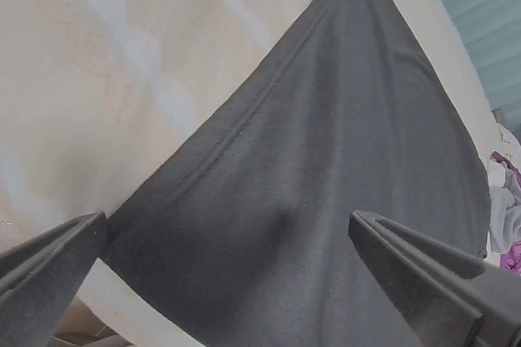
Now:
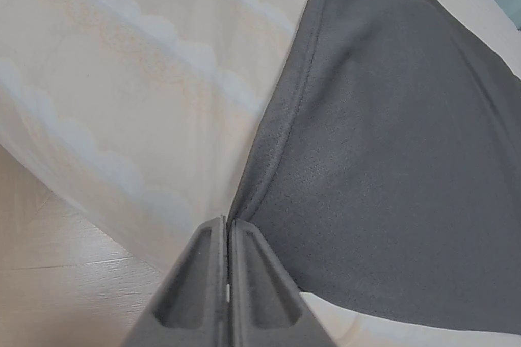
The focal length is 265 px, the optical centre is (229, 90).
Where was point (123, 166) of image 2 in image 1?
[8, 160]
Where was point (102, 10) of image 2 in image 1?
out of view
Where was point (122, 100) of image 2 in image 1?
[29, 78]
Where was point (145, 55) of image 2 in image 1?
[76, 30]
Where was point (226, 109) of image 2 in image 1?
[152, 125]
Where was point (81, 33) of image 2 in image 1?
out of view
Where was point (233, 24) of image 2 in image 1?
[199, 23]
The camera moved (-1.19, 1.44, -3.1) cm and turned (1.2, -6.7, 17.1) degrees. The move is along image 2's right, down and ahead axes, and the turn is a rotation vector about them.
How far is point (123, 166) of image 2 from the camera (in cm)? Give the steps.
Same point in image 1: (8, 160)
Lens distortion: too large to triangulate
Depth ~ 12.2 cm
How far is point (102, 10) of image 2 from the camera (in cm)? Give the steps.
Same point in image 1: out of view, so can't triangulate
Depth ~ 14.6 cm
